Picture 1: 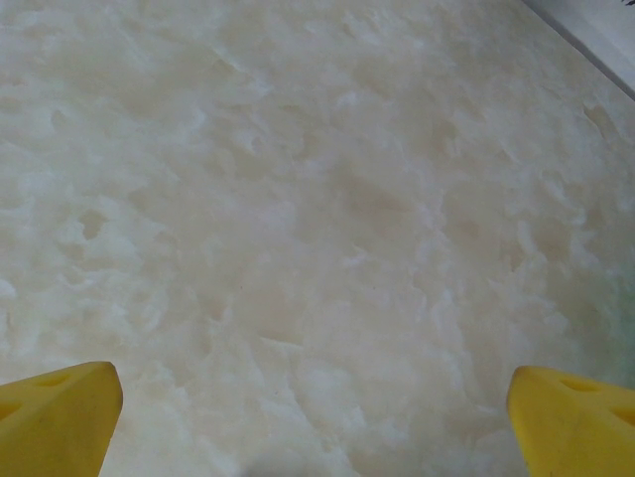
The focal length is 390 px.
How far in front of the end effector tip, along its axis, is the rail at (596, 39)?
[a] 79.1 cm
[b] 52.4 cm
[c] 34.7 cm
[c] 34.7 cm

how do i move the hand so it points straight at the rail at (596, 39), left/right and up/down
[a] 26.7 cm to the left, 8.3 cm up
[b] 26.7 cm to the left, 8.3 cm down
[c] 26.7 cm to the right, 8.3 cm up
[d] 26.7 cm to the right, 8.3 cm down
[c] 26.7 cm to the right, 8.3 cm up

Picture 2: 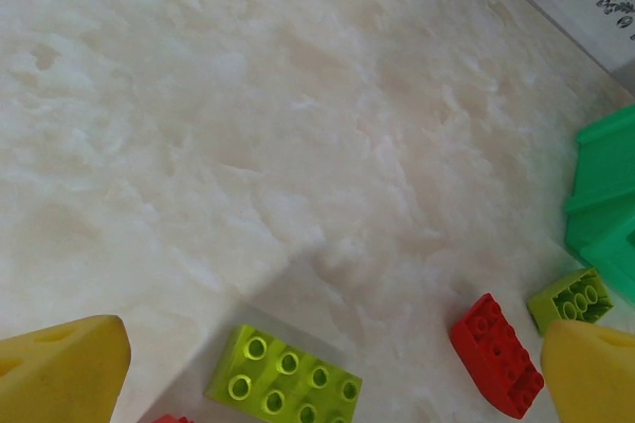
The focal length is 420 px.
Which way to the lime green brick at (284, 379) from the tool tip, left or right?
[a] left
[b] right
[a] left

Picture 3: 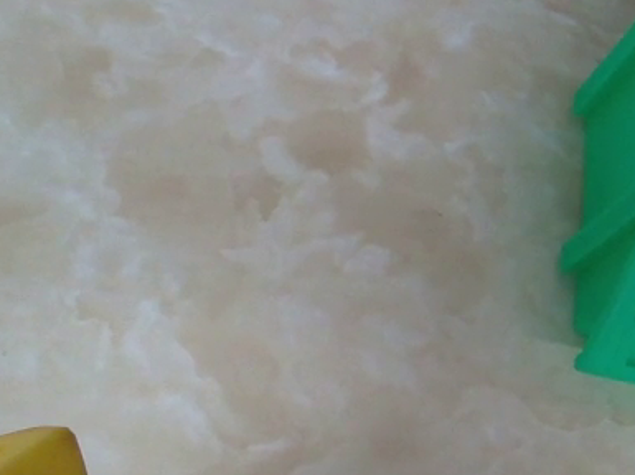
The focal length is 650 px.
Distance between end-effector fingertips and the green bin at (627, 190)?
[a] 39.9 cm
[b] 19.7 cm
[b] 19.7 cm

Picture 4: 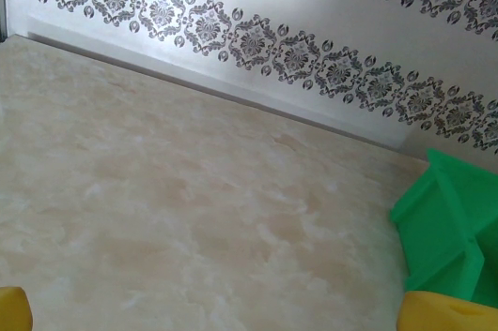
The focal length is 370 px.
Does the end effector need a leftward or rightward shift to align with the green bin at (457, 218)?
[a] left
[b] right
[b] right

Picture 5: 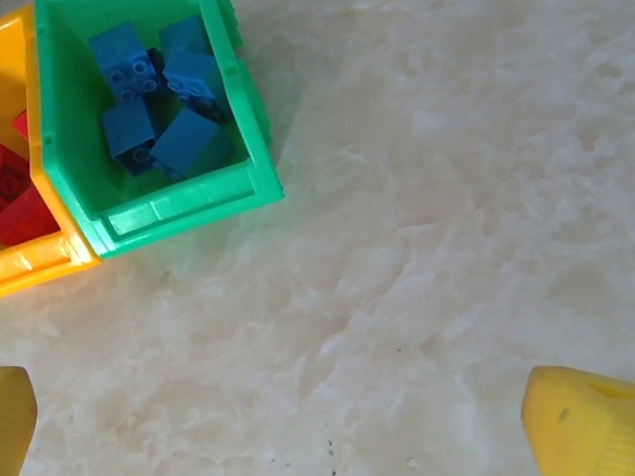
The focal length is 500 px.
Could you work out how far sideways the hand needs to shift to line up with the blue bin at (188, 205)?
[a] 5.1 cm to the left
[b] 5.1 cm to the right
[a] 5.1 cm to the left

